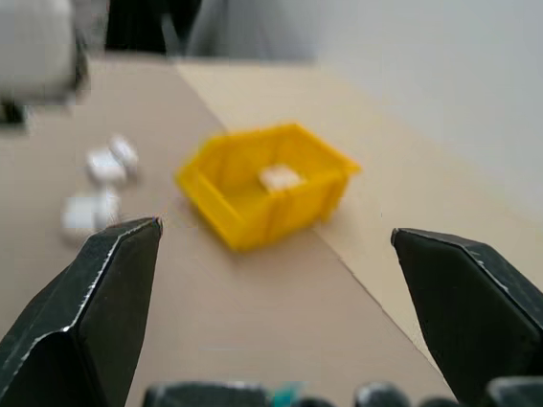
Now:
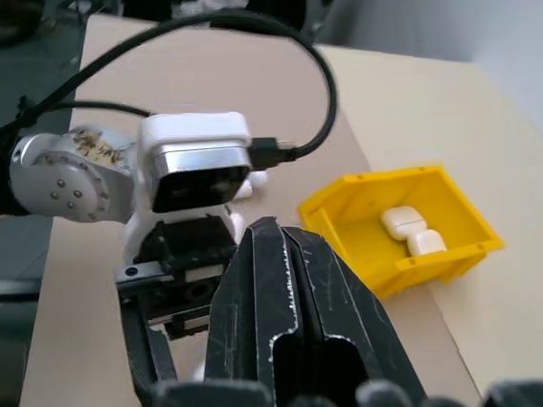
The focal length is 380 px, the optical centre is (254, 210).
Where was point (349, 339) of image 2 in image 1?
on the gripper
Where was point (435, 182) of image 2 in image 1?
[295, 135]
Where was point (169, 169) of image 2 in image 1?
moved
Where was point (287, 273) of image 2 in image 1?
on the gripper
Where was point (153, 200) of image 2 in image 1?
moved
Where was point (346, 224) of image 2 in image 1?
[227, 190]
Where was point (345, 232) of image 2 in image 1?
[228, 197]
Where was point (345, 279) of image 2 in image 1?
on the gripper
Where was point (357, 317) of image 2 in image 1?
on the gripper
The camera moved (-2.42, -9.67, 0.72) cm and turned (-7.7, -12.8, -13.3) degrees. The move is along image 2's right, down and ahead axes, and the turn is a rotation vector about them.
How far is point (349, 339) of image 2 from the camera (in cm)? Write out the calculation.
Match in image 1: it moves with the camera, so can't triangulate
Estimated depth: about 6.0 cm
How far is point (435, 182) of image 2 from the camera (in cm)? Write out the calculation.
Match in image 1: (295, 135)
Lens distortion: small
Without the rotation = (295, 135) rotated by (7.7, 12.8, 13.3) degrees = (412, 98)
Disparity in y = 98 - 182 = -84 px
Pixels from centre = 98 - 210 = -112 px
Depth = (focal length * move down - pixels from centre * move ahead) / disparity = (380 * (-9.67) - (-112) * 0.72) / (-84) = (-3674.6 - (-80.64)) / (-84) = -3593.96 / (-84) = 42.8 cm
